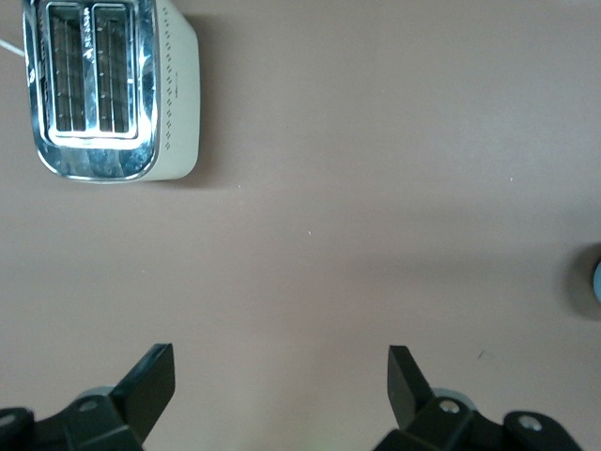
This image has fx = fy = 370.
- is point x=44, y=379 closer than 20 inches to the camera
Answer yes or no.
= no
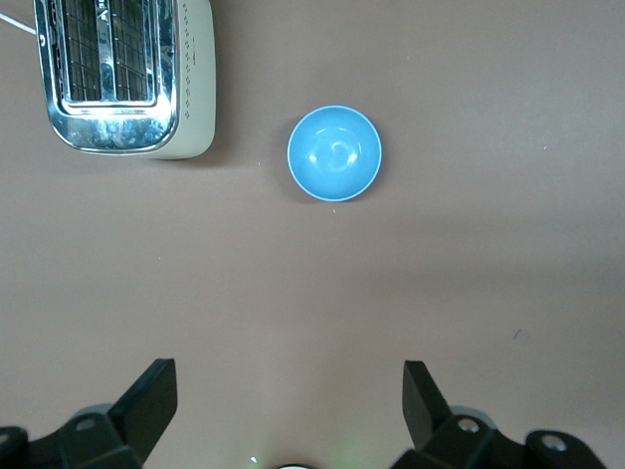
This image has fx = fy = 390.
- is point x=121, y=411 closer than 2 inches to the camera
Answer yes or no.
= no
